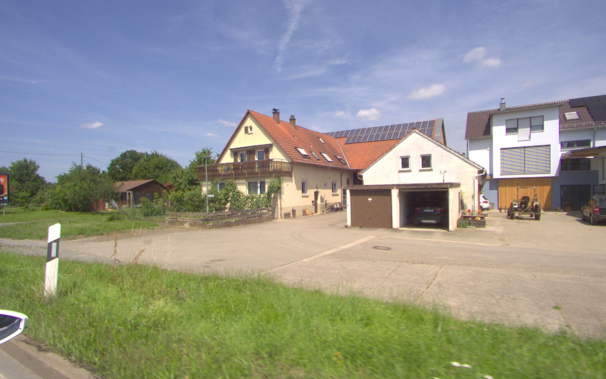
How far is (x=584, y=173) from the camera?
89.6 feet

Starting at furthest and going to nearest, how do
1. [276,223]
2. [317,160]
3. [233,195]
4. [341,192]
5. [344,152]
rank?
[344,152]
[341,192]
[317,160]
[233,195]
[276,223]

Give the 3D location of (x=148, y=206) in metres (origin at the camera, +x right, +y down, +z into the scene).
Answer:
(-13.20, 1.41, 26.44)

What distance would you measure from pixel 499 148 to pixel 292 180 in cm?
2050

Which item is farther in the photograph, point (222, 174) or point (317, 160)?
point (317, 160)

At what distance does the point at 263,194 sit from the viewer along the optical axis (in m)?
24.4

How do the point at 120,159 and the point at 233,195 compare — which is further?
the point at 120,159

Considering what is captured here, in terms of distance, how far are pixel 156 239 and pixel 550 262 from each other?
15.0 m

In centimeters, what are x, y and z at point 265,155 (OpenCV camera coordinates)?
(-337, -292, 2793)

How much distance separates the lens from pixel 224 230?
57.9 ft

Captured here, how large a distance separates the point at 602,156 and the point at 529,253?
23220 millimetres

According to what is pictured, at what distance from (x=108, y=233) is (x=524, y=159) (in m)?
33.8

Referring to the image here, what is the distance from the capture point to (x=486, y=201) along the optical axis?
84.7 ft

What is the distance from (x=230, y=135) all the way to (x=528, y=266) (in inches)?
996

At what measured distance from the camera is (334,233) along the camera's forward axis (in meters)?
16.7

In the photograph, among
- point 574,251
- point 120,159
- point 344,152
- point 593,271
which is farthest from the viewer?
point 120,159

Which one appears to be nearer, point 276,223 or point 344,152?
point 276,223

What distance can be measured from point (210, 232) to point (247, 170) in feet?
31.7

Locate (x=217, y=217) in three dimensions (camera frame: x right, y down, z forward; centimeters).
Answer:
(-645, 204, 2346)

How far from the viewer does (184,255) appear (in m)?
10.4

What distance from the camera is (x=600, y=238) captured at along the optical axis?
1477 cm

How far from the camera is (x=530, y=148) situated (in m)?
29.1

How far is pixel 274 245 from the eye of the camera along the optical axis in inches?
496
